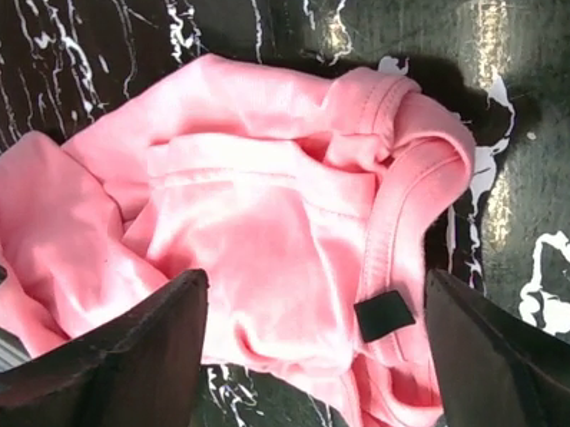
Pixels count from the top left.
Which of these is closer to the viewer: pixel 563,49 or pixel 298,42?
pixel 563,49

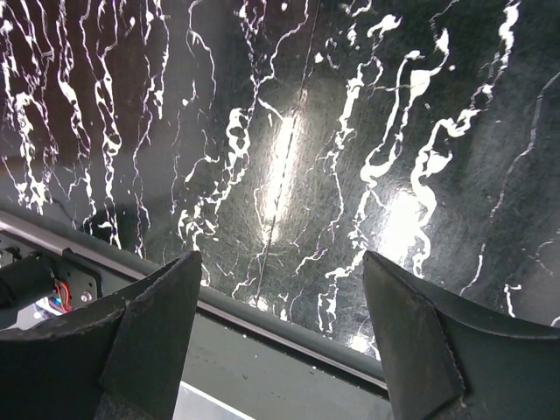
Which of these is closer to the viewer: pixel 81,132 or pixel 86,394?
pixel 86,394

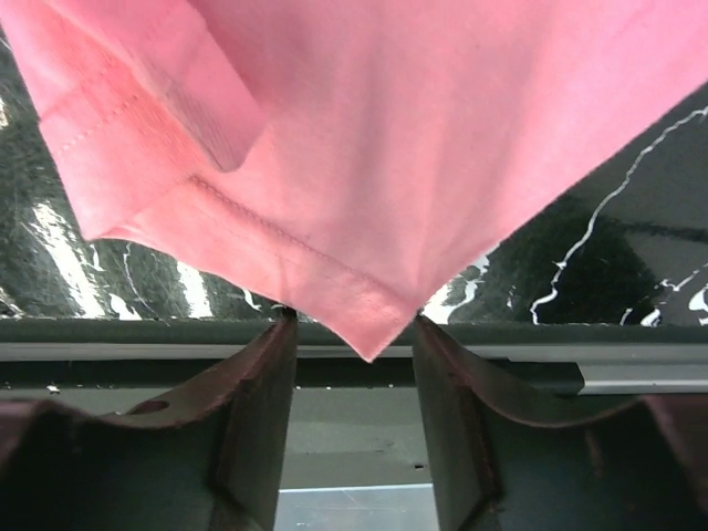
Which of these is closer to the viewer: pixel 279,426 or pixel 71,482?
pixel 71,482

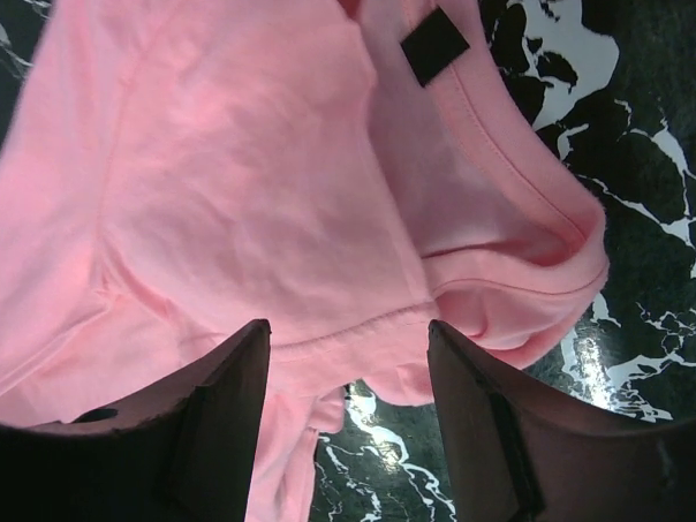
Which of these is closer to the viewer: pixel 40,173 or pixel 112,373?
pixel 40,173

